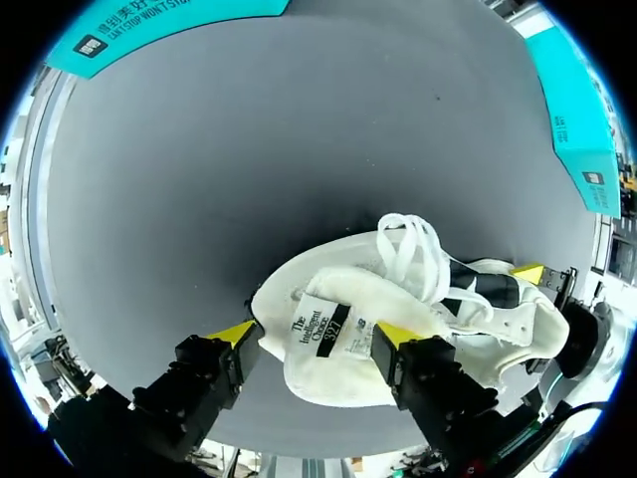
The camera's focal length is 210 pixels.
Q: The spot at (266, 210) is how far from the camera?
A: roughly 155 mm
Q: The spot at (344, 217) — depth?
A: roughly 158 mm
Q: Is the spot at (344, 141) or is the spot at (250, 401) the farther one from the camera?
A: the spot at (250, 401)
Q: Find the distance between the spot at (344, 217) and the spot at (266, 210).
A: roughly 60 mm
